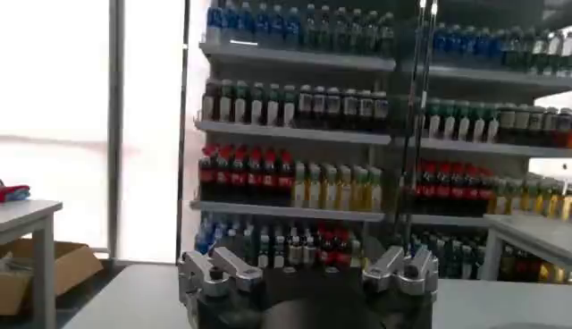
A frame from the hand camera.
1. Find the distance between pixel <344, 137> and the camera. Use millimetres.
1342 millimetres.
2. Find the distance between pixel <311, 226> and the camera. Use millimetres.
1539 millimetres.
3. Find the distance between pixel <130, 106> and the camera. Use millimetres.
1886 millimetres.
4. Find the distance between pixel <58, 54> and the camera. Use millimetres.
1834 millimetres.
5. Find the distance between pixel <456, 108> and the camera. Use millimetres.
1392 millimetres.
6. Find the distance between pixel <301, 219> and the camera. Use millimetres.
1580 millimetres.
